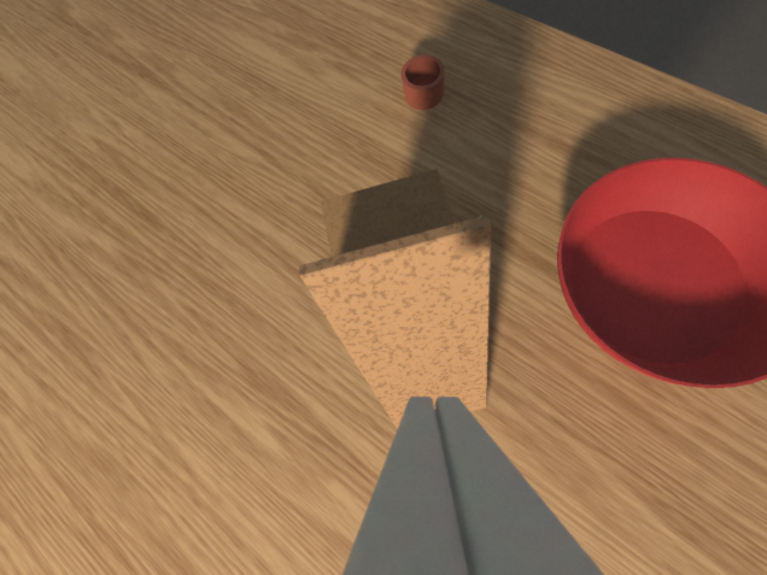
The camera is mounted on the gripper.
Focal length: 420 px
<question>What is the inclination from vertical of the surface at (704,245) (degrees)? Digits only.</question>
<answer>90</answer>
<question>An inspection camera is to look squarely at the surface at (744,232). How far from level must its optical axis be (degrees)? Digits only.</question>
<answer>29</answer>
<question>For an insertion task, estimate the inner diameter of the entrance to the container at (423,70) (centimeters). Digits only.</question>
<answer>2.9</answer>
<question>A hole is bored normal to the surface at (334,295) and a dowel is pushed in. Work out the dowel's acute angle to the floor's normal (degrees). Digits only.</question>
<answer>74</answer>
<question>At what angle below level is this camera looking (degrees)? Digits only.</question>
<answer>71</answer>
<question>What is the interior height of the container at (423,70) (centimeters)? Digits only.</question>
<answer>1.8</answer>
